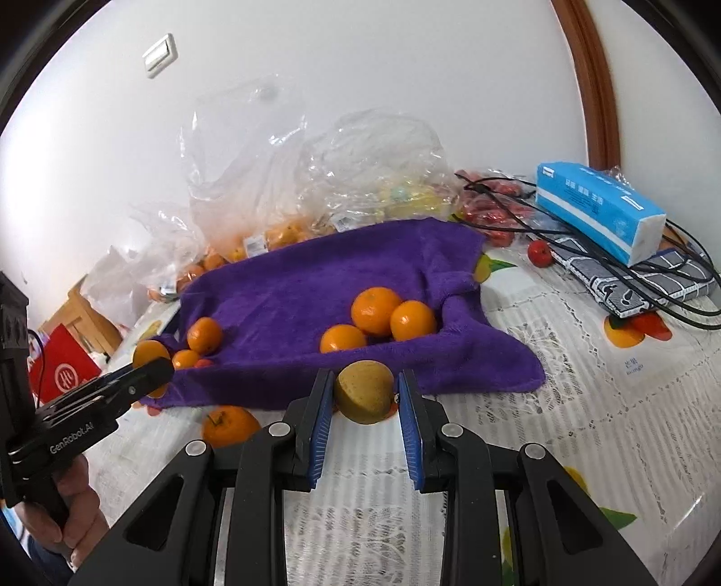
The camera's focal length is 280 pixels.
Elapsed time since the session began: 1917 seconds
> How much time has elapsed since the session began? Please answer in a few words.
1917 seconds
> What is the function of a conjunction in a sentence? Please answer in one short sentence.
A conjunction joins words, phrases or clauses together.
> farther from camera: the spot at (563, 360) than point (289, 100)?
No
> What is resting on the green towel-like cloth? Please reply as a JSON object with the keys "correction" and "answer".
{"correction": "The cloth is purple, not green.", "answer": "Several orange fruits are resting on it."}
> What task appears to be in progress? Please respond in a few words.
Picking up and moving fruit
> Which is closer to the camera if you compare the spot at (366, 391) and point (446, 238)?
Of the spot at (366, 391) and point (446, 238), the camera is closer to the spot at (366, 391).
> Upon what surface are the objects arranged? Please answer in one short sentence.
The objects are on a table covered with a pale, printed tablecloth.
